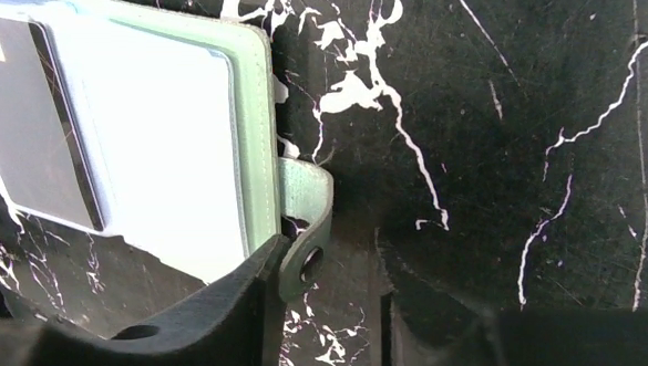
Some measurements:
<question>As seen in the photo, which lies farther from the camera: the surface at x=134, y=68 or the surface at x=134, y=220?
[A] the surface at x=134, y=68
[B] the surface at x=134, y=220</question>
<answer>B</answer>
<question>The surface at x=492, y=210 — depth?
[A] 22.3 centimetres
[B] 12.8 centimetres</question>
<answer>B</answer>
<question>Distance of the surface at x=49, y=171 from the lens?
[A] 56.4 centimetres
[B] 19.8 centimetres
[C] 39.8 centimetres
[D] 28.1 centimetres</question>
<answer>B</answer>
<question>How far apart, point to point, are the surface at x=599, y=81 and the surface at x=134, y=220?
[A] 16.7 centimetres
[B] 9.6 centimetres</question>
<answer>A</answer>
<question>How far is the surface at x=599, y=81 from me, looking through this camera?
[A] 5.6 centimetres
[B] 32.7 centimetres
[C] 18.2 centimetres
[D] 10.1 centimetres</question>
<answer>D</answer>
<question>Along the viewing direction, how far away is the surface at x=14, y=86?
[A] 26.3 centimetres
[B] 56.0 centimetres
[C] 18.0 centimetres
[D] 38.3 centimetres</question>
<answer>C</answer>
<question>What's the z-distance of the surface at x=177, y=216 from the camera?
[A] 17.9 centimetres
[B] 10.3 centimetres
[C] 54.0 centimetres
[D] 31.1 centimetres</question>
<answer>A</answer>
